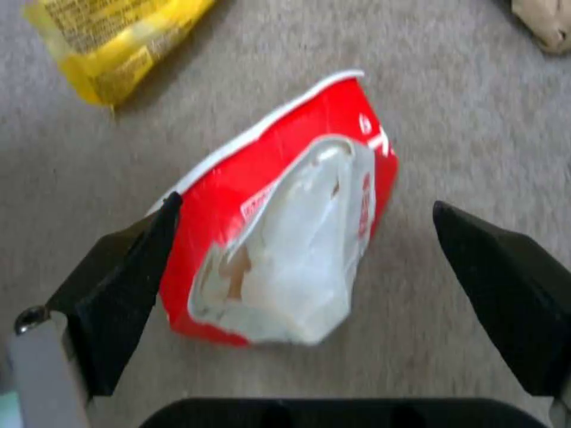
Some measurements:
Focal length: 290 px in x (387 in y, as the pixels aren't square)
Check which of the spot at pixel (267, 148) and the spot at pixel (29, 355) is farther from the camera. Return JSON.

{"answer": "spot at pixel (267, 148)"}

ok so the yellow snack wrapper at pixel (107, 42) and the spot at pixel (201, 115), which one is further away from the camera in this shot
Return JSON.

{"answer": "spot at pixel (201, 115)"}

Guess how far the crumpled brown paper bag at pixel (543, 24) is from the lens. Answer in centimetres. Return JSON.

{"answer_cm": 19.1}

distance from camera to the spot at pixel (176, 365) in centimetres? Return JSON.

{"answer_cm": 19.0}

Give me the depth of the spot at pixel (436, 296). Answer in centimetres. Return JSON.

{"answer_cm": 18.4}

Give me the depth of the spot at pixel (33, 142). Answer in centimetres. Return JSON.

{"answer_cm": 22.6}

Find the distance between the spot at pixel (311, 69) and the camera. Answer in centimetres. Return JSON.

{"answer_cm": 20.9}

